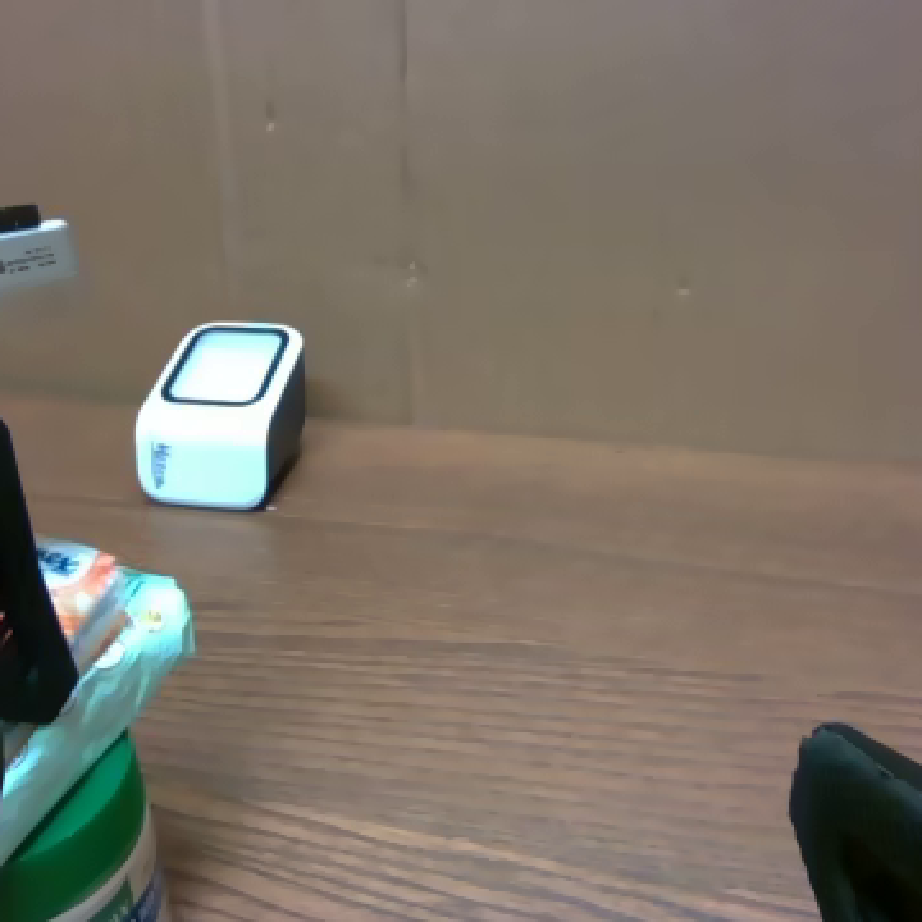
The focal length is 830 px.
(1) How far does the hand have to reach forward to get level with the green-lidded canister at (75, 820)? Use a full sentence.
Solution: Only counting the approach direction, the green-lidded canister at (75, 820) is forward of the fingertip plane by 8.0 cm.
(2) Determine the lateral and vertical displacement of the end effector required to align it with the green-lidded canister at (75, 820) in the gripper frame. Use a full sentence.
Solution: In the tool frame, pointing the fingers straight at the green-lidded canister at (75, 820) calls for a shift of 8.3 cm to the left and 10.0 cm down.
